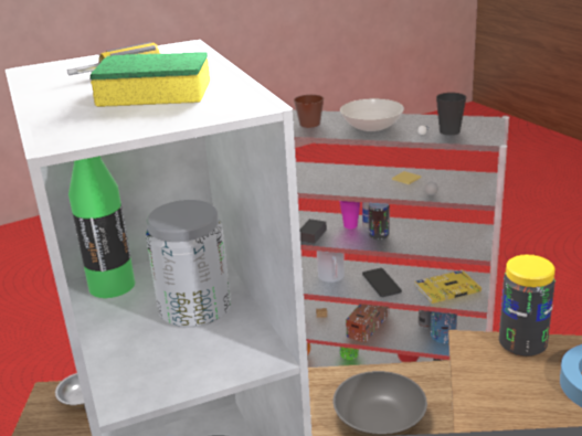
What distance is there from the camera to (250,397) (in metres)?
1.087

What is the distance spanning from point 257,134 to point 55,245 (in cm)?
23.4

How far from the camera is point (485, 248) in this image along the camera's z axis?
2242 mm

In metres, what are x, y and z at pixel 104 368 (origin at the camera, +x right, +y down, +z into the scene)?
(-0.206, 0.166, 0.827)

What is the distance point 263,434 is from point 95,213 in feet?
1.309

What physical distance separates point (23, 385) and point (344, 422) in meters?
1.894

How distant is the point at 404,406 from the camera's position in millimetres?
1167

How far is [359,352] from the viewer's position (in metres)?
2.698

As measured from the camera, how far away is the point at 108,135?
0.649m

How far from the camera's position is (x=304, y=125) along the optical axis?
222.7 cm

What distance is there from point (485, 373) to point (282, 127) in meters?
0.465

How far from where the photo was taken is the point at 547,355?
0.982 m

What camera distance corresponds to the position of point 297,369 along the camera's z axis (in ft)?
2.656

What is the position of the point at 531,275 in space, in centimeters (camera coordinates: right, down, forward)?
(29.8, 7.1, 92.9)

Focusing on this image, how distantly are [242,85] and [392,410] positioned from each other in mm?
632

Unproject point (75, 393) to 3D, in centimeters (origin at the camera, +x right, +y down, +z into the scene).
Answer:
(-35.9, 29.3, 124.7)

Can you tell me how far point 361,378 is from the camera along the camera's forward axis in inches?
47.13
